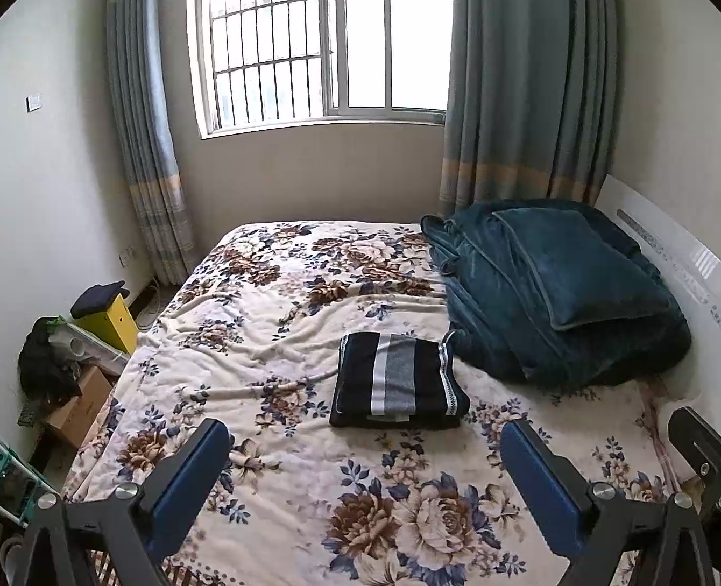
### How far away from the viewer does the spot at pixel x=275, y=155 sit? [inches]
Somewhere near 66.3 in.

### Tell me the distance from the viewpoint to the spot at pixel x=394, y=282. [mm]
Close to 1187 mm.

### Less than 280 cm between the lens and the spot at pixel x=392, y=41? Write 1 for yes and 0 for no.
1

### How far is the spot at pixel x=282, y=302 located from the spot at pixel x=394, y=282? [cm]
About 40.0 cm apart.

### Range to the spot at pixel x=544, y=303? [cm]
I'd say 82.8 cm.

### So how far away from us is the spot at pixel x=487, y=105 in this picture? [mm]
Depth: 1303 mm.

